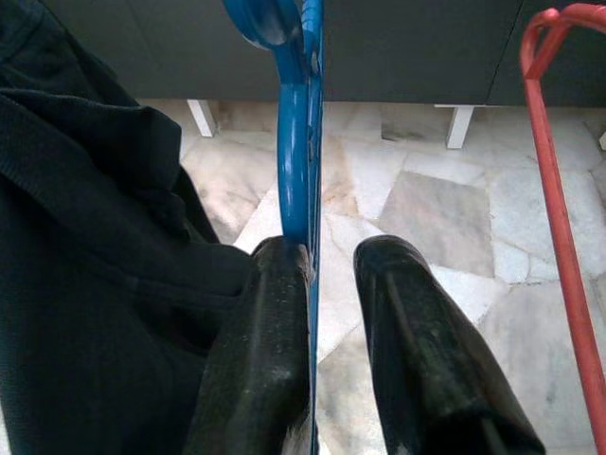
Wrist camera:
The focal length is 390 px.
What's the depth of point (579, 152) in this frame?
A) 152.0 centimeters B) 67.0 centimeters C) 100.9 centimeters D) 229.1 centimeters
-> C) 100.9 centimeters
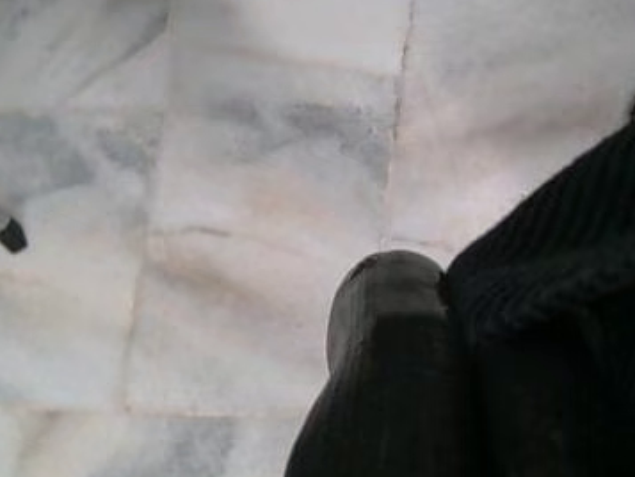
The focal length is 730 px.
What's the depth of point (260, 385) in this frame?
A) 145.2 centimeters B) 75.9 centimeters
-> B) 75.9 centimeters
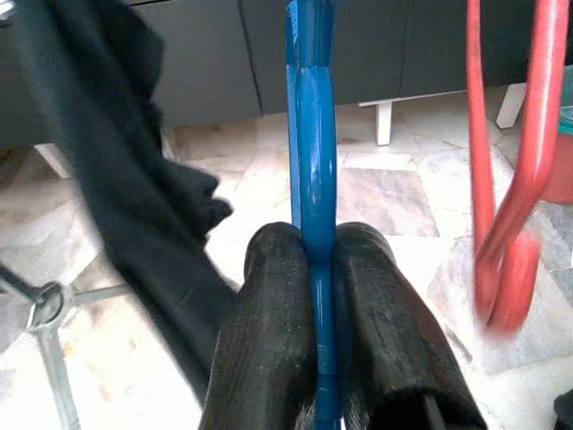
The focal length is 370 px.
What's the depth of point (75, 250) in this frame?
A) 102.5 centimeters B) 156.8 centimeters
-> A) 102.5 centimeters
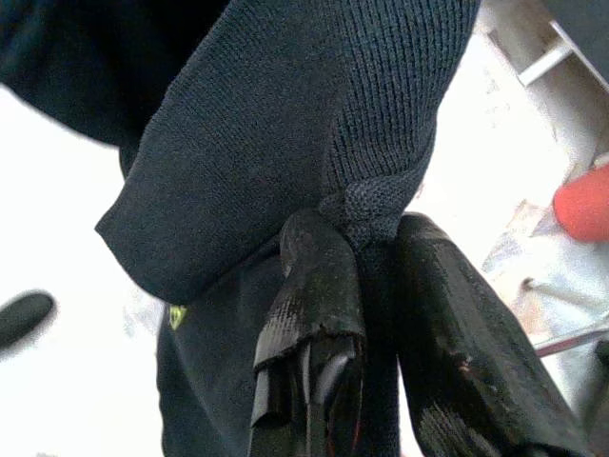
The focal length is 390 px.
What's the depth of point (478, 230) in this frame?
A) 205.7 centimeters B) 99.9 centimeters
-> B) 99.9 centimeters
